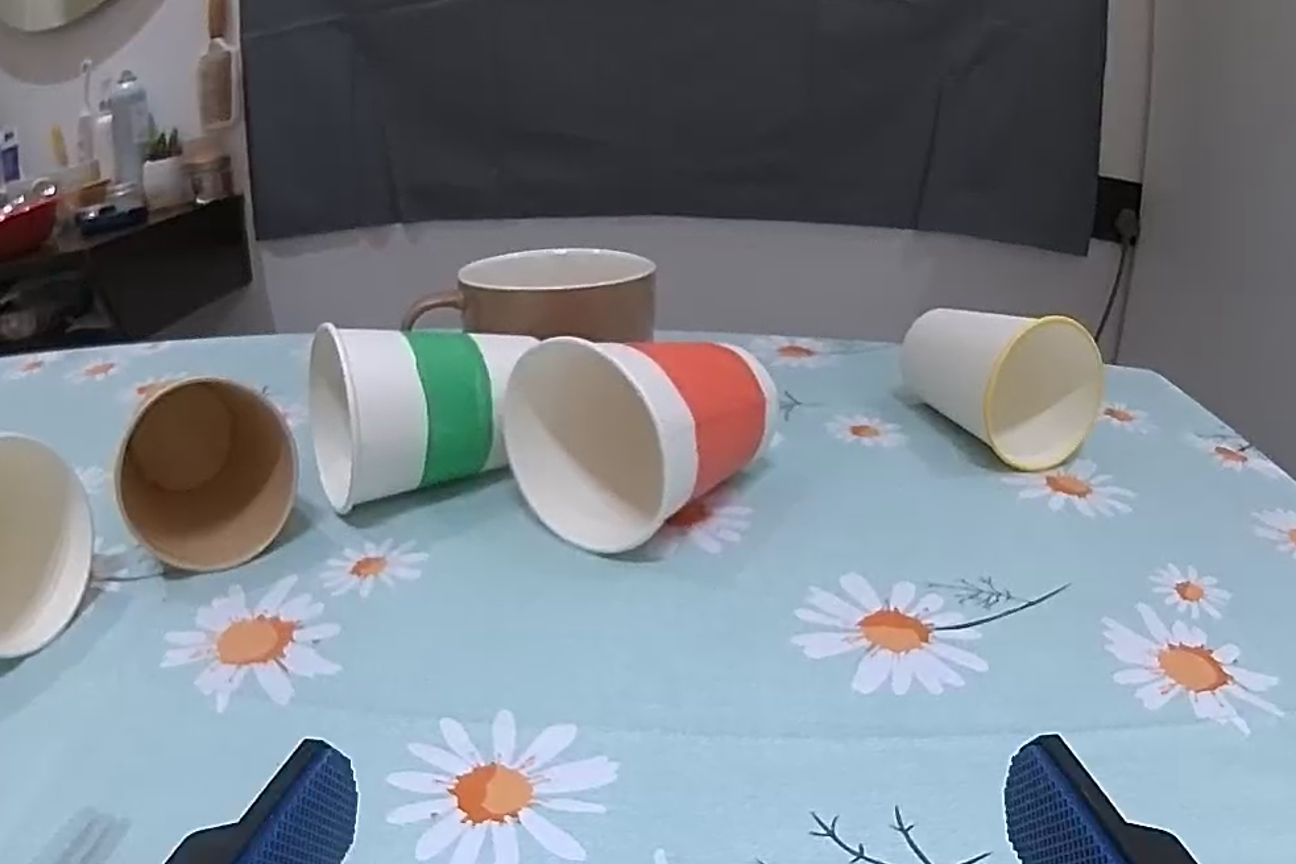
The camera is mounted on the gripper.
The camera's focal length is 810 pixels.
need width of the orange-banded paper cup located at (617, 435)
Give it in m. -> roughly 0.095 m
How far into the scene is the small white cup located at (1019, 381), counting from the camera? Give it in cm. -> roughly 34.5 cm
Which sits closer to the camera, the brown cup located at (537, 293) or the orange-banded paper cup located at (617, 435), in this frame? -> the orange-banded paper cup
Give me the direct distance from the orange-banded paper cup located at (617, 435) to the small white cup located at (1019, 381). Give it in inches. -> roughly 7.6 in
